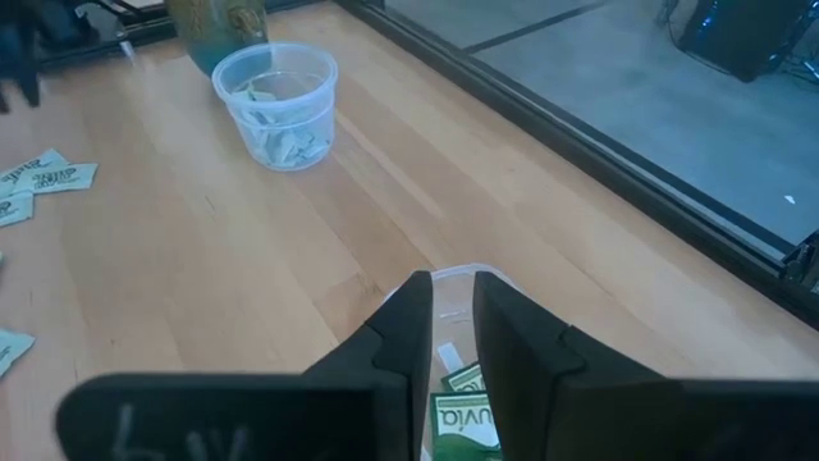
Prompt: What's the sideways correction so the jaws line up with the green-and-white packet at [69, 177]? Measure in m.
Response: 0.339 metres left

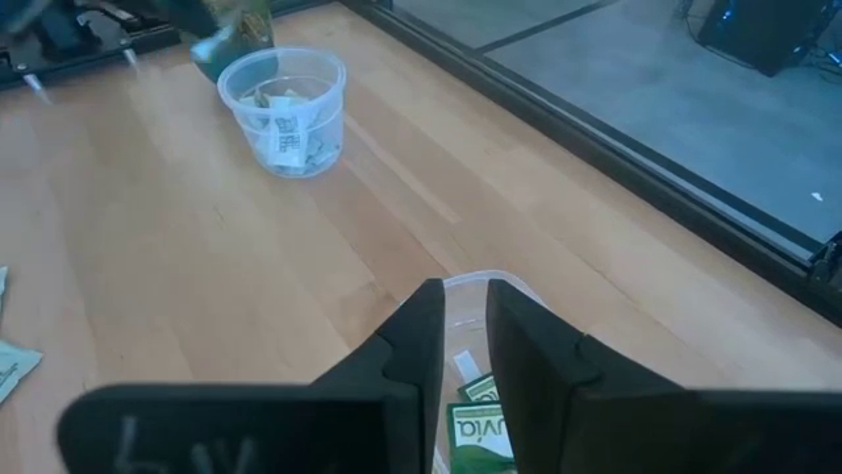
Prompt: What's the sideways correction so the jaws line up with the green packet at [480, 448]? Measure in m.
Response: 0.021 metres right

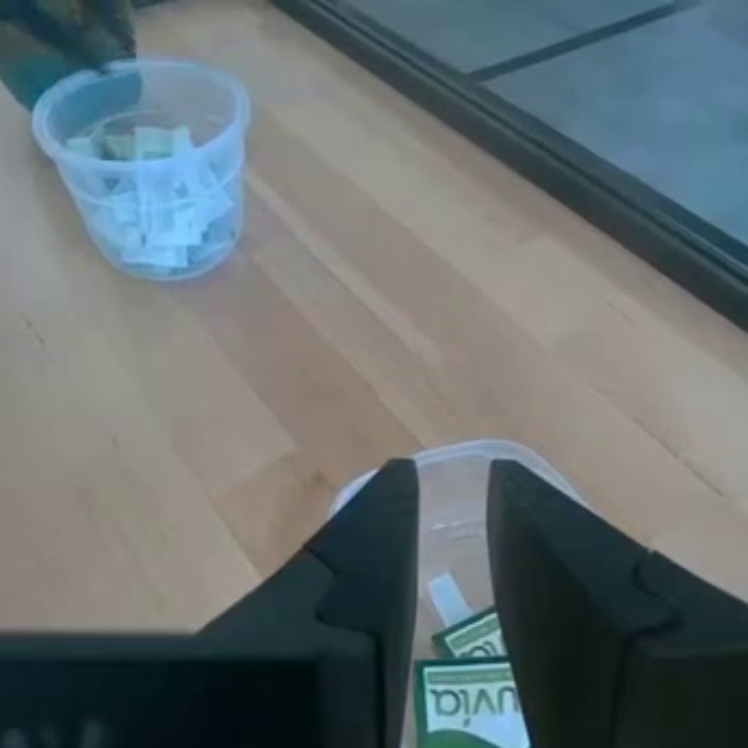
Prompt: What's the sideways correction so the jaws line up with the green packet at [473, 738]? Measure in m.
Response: 0.019 metres right

